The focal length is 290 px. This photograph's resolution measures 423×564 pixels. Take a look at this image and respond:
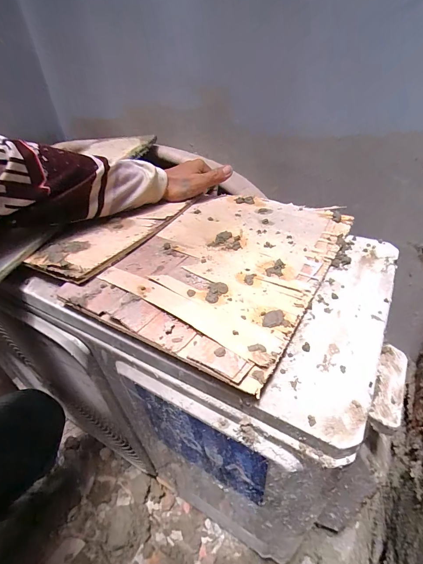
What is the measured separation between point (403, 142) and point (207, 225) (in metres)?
0.332

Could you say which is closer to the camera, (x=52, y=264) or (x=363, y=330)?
(x=363, y=330)

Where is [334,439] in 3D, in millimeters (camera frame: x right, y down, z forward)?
(86, 110, 203)

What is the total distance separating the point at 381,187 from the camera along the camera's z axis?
50.0 cm

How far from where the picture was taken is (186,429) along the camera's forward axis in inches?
12.29

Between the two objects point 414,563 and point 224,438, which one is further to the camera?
point 414,563

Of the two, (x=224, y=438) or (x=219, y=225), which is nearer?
(x=224, y=438)

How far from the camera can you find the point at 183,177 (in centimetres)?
45.1

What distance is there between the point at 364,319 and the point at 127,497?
623 millimetres

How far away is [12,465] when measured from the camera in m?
0.452

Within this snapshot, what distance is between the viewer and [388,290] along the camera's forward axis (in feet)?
1.008

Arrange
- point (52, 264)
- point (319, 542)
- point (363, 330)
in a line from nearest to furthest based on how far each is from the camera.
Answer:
point (363, 330) < point (52, 264) < point (319, 542)

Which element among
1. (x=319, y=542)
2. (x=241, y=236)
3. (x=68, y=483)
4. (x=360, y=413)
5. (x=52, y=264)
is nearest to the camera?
(x=360, y=413)

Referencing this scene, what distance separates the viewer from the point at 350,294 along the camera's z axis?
0.301 metres

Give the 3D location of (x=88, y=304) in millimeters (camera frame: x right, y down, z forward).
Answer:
(-122, 22, 288)

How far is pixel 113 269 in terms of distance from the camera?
13.23 inches

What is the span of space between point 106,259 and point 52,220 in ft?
0.323

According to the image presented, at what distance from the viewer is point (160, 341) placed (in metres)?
0.248

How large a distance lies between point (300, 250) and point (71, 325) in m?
0.278

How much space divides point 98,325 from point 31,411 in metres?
0.323

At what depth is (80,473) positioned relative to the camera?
670mm

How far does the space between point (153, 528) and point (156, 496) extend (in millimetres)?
52

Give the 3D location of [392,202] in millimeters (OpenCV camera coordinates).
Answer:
(316, -138, 511)
